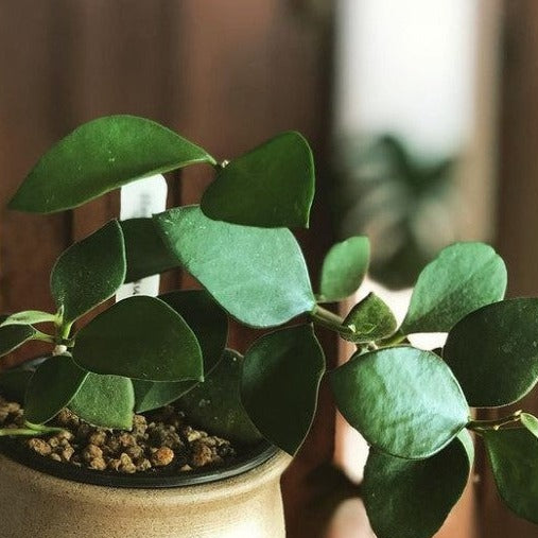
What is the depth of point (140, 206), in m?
0.670
